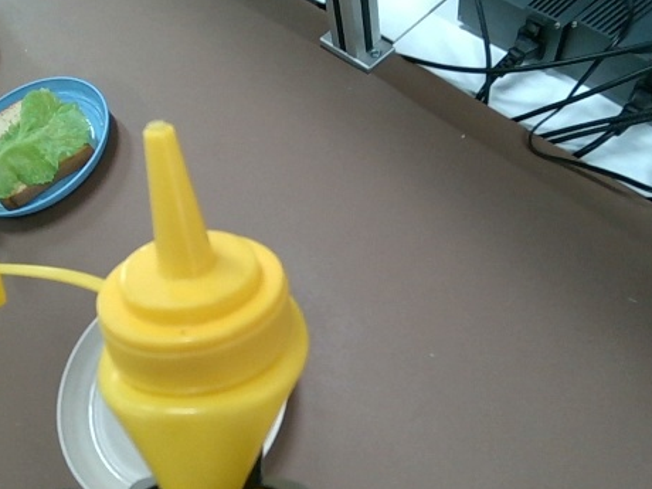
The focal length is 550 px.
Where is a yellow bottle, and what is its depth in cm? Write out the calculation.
Location: (203, 328)
Edges: (115, 412), (287, 283)
Span in the image = sqrt((287 - 115)^2 + (412 - 283)^2) = 215 px
Physical span: about 4.1 cm
Distance from the camera = focal length * physical span / span in the image = 550 * 4.1 / 215 = 10.5 cm
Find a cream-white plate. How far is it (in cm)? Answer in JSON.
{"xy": [105, 462], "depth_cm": 44.0}
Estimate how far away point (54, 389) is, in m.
0.493
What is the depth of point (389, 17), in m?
0.625
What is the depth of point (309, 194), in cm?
52.9
